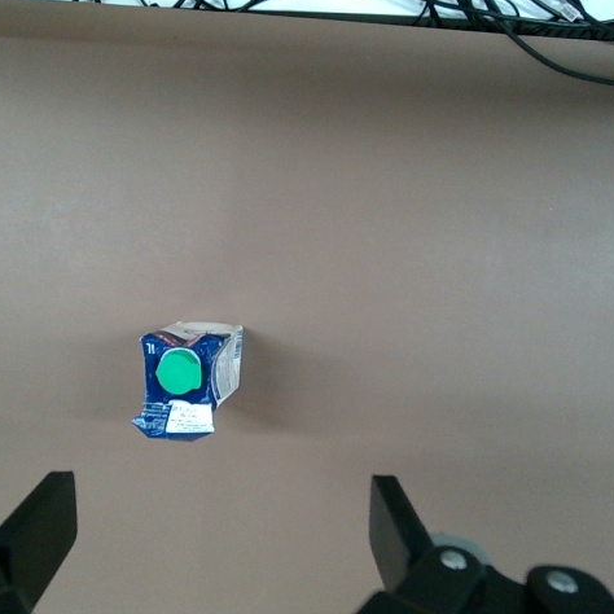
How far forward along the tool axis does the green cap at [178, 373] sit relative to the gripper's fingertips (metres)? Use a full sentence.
Looking down the gripper's axis, the fingertips are behind the green cap at [178, 373] by 0.206 metres.
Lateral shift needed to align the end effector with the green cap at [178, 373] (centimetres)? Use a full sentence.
Seen from the wrist camera, the green cap at [178, 373] is offset from the fingertips by 4.8 centimetres to the left.
